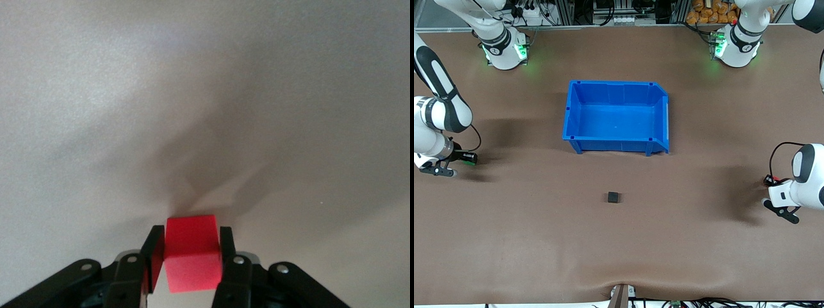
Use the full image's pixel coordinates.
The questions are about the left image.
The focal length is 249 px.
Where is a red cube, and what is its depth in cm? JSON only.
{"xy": [191, 253], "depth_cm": 14.8}
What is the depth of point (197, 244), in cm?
15.5
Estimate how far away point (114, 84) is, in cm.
13.7
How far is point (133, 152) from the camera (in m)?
0.157
